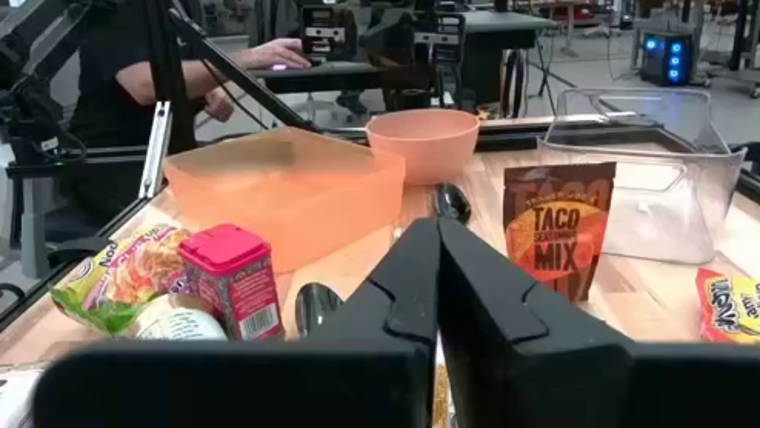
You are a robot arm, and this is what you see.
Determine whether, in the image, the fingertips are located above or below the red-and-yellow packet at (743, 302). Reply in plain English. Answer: The fingertips appear above the red-and-yellow packet at (743, 302) in the image.
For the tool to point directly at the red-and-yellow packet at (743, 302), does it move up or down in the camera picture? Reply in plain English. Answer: Should be down.
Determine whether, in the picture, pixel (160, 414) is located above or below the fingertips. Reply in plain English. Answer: Pixel (160, 414) appears below the fingertips in the picture.
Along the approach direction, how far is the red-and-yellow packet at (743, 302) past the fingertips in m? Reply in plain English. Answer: 0.173 m along the approach axis.
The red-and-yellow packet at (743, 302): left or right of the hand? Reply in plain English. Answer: My answer: right.
